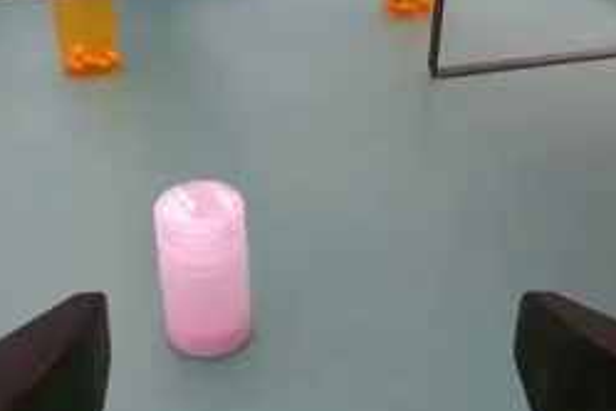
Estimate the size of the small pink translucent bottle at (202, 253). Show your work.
Actual size: about 6.5 cm
Edges: (196, 181), (212, 354)
Apparent size = sqrt((212 - 196)^2 + (354 - 181)^2) = 174 px
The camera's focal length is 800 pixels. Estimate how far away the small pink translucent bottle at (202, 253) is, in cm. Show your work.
Depth = focal length * actual size / apparent size = 800 * 6.5 / 174 = 29.9 cm
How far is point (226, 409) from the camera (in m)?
0.280
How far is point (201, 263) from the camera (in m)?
0.280
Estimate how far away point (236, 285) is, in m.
0.289
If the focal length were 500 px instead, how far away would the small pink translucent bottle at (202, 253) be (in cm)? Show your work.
Depth = focal length * actual size / apparent size = 500 * 6.5 / 174 = 18.7 cm
